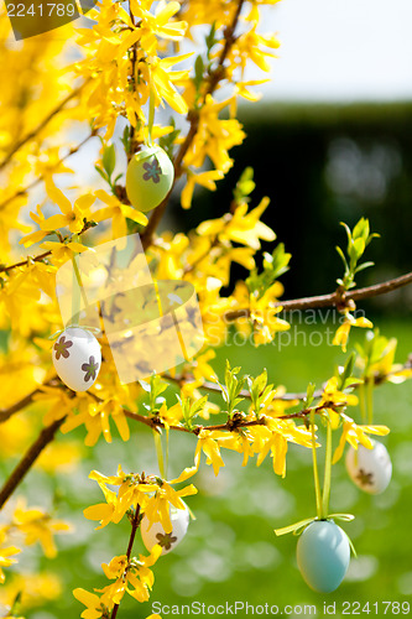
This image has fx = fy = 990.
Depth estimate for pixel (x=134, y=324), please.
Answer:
69.3 cm
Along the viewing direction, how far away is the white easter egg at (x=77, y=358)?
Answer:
58.3 cm
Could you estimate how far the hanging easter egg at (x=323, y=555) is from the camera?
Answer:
60.2 cm
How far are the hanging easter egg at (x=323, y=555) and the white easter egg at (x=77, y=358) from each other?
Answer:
19.0 cm
